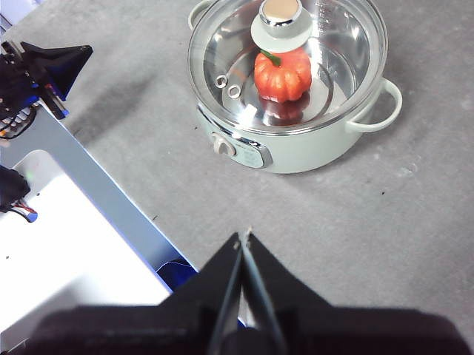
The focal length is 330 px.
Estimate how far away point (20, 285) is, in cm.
51.8
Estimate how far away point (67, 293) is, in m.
0.503
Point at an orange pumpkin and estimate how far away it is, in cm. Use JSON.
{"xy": [284, 75], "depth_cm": 42.1}
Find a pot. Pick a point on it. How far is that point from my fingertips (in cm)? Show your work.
Where the fingertips would meet: at (242, 240), depth ≈ 13.4 cm
Pot: at (311, 148), depth ≈ 40.0 cm
Ahead = object depth - fingertip depth = 40.0 - 13.4 = 26.6 cm
Right of the fingertips ≈ 8.2 cm
Down from the fingertips ≈ -6.0 cm
Distance = √(ahead² + right² + down²) = √(26.6² + 8.2² + (-6.0)²) = 28.5 cm
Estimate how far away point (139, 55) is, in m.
0.620
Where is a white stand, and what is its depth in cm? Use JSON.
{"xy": [59, 244], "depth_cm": 53.6}
